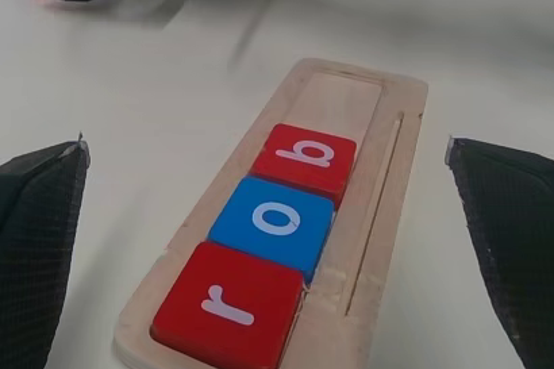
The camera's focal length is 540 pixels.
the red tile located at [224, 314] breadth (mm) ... 33
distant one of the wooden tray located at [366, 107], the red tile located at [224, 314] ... wooden tray
